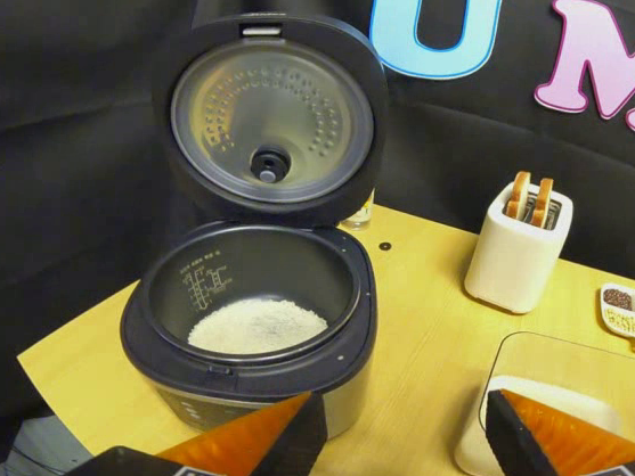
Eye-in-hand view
Report the depth value at point 342,247. Use cm.
39.1 centimeters.
What's the straight distance from point 314,156 over to point 527,282, in cm?
Roughly 36.2 centimeters in a straight line.
Taking 81 centimeters as the threshold, is point 314,156 beyond it from the camera?
no
Let me know the depth of point 447,444. Use cm.
Somewhere near 31.1 centimeters.
Estimate depth: point 467,302. Use cm.
It's 52.8 centimeters away.
What depth does the camera see point 505,226 at, in cm?
The depth is 45.1 centimeters.
how far is it point 505,226 to point 536,163
Use cm.
roughly 31.0 centimeters
What is the Euclidean distance between point 342,247 and point 467,302, in cm?
Best guess: 26.9 centimeters.
